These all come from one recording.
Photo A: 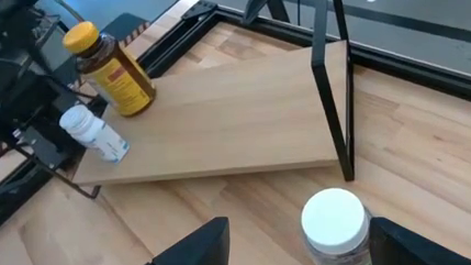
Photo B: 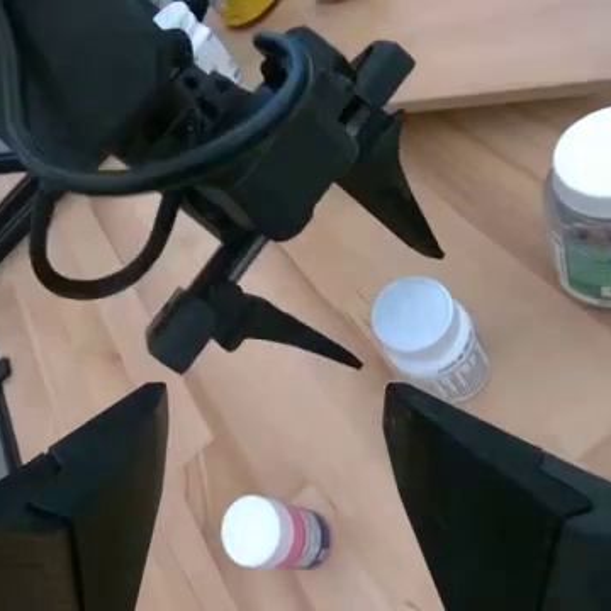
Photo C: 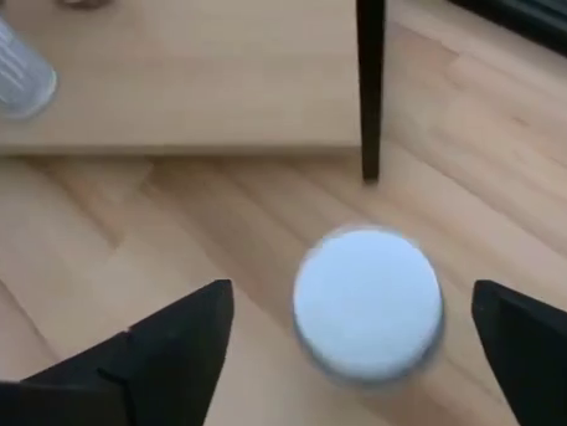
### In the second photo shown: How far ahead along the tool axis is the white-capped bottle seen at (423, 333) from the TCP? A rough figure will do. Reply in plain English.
16 cm ahead.

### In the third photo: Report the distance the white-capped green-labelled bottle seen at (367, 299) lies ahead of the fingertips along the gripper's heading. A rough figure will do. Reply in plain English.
It's 2 cm.

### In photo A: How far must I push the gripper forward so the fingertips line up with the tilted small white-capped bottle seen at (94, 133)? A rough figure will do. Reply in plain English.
36 cm from the fingertips.

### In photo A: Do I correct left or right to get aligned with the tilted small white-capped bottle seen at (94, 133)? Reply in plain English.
From what I can see, left.

